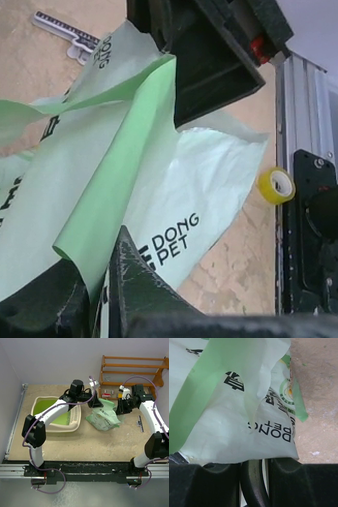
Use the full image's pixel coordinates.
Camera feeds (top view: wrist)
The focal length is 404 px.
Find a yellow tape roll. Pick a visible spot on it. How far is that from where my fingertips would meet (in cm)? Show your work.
Where the fingertips would meet: at (106, 234), depth ≈ 14.8 cm
Yellow tape roll: at (275, 185), depth ≈ 53.2 cm
Ahead = object depth − fingertip depth = 53.2 − 14.8 = 38.4 cm
Right of the fingertips ≈ 20.3 cm
Down from the fingertips ≈ 0.0 cm
Total distance = √(ahead² + right² + down²) = √(38.4² + 20.3² + 0.0²) = 43.4 cm
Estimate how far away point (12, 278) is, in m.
0.16
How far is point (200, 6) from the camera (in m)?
0.17
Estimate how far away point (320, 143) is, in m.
0.61
